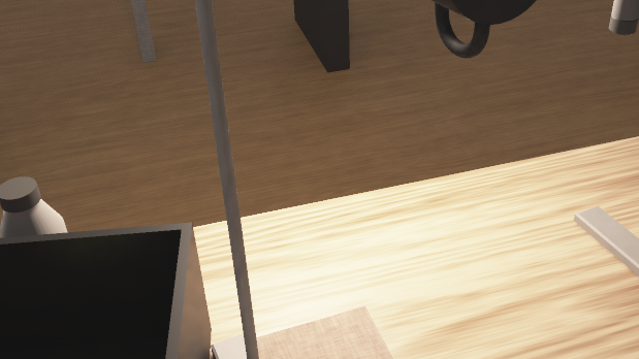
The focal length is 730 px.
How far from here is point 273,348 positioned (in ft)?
2.04

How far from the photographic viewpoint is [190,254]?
55.1 centimetres

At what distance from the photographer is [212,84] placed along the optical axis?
1.276 ft

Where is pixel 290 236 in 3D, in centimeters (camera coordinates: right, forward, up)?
(-2.9, 73.8, -5.7)

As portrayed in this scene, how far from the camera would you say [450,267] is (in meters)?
0.69

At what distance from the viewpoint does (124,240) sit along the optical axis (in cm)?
56.8

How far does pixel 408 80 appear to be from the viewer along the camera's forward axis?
8.759 ft

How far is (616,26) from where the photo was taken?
19.40 inches

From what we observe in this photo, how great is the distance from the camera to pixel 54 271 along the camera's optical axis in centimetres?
58.1

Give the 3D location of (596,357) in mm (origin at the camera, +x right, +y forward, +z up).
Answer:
(227, 598, -146)

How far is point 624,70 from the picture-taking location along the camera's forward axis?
2.67m
